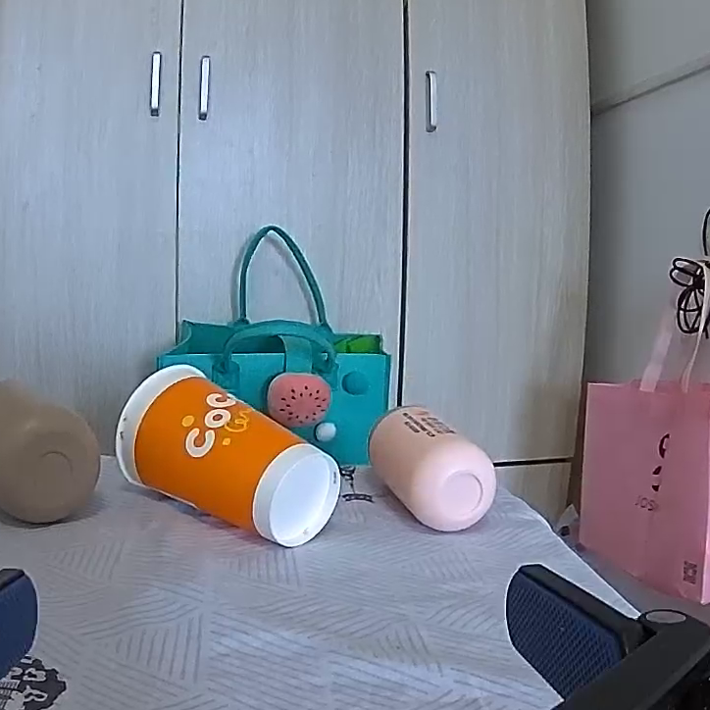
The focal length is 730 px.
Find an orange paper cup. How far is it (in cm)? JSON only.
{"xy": [191, 444], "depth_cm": 44.1}
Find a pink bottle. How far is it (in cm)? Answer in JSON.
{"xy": [420, 458], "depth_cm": 44.7}
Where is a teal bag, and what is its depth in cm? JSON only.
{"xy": [333, 391], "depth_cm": 92.2}
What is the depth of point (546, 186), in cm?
113.2
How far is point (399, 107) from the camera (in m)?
1.067
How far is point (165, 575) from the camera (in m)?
0.372
